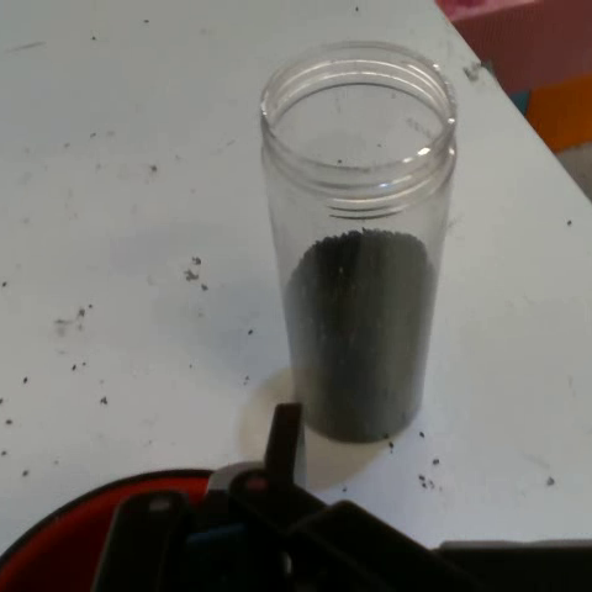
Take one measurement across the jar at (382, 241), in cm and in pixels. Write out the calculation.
Physical span: about 6.1 cm
Edge pixels: (274, 241), (443, 241)
Span in the image = 443 - 274 = 169 px
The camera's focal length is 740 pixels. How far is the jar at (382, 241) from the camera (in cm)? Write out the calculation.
Depth = focal length * physical span / span in the image = 740 * 6.1 / 169 = 26.7 cm
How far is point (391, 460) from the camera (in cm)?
35.6
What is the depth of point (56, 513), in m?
0.28
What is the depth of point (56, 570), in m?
0.29
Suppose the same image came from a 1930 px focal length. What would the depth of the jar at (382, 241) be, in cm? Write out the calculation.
Depth = focal length * physical span / span in the image = 1930 * 6.1 / 169 = 69.7 cm
